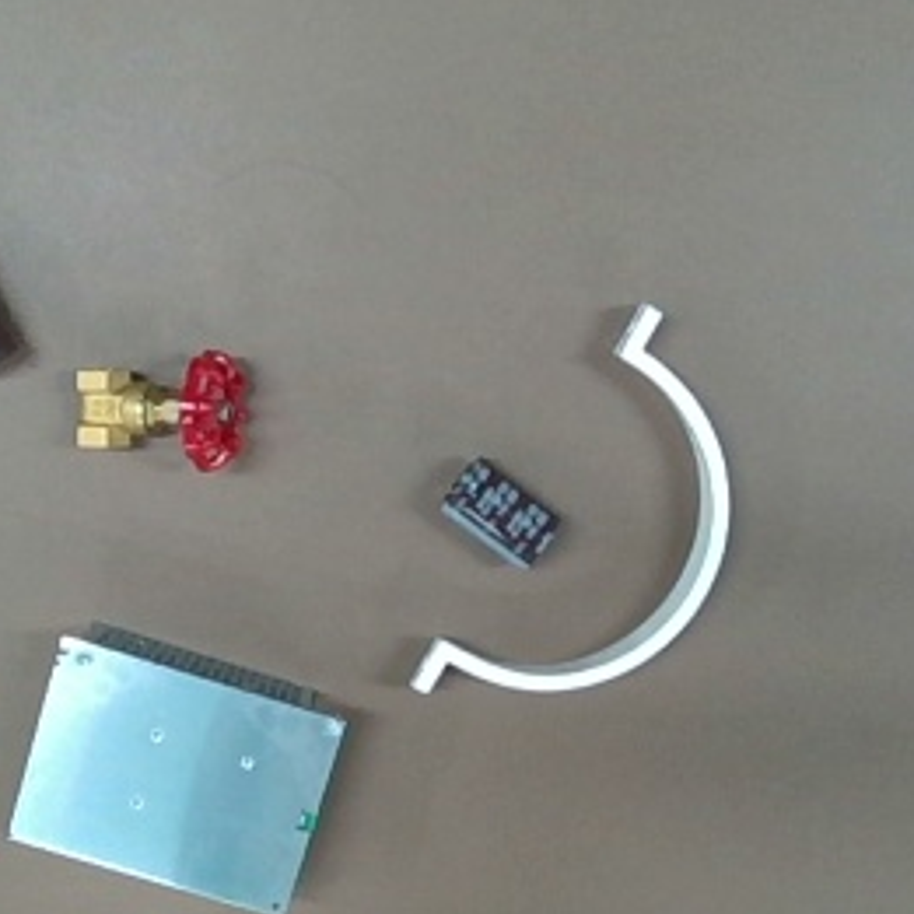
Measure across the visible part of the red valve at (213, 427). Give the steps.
Real span ≈ 5.0 cm
Edges: (213, 351), (213, 471)
Span in pixels = 471 - 351 = 120 px
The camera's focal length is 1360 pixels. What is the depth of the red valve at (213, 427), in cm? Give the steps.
Depth = focal length × real span / span in pixels = 1360 × 5.0 / 120 = 56.7 cm
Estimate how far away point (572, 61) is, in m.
0.590
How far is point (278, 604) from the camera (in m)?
0.629
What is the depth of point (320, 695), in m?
0.636
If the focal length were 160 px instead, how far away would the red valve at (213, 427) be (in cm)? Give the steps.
Depth = focal length × real span / span in pixels = 160 × 5.0 / 120 = 6.7 cm
